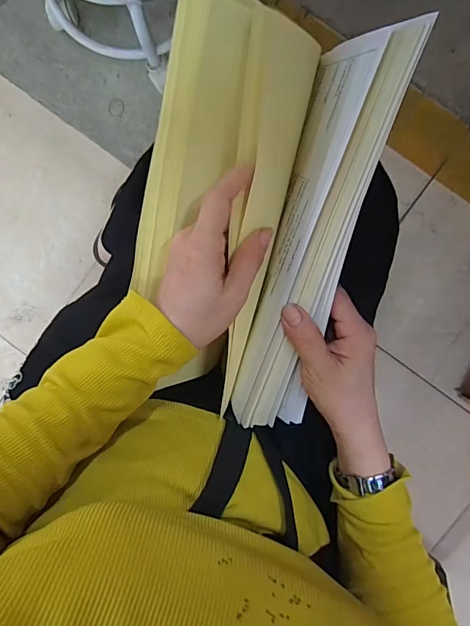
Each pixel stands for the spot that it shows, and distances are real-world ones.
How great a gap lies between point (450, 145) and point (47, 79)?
0.717 metres

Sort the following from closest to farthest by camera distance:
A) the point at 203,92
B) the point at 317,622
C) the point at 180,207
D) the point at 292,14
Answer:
the point at 317,622 → the point at 203,92 → the point at 180,207 → the point at 292,14

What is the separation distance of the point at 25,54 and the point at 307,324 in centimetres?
77.0

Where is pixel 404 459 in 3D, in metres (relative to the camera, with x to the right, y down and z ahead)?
(0.303, 0.263, 0.769)

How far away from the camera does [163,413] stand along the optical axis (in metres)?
0.345

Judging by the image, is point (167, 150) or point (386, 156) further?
point (386, 156)

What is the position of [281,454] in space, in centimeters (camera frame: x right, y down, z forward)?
(3.9, 12.0, 35.9)

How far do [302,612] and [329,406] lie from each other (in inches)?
5.56

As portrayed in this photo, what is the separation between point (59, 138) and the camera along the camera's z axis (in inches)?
29.36

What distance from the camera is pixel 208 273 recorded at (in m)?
0.276

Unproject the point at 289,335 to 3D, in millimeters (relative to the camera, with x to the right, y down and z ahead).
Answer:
(40, 17, 314)

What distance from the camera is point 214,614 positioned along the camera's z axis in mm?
189

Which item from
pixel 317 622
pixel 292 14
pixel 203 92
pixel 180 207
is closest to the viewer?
pixel 317 622

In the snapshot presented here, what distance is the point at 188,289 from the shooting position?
28.0 centimetres

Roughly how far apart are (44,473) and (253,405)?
0.161 meters

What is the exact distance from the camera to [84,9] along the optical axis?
2.360 ft

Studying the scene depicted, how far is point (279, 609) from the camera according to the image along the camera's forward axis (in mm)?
203

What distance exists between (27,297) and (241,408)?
1.880 ft

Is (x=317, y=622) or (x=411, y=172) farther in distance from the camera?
(x=411, y=172)

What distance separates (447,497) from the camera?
0.763 meters

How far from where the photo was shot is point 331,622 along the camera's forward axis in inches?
8.25

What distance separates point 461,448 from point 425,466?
0.071 meters

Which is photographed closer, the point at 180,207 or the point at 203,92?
the point at 203,92
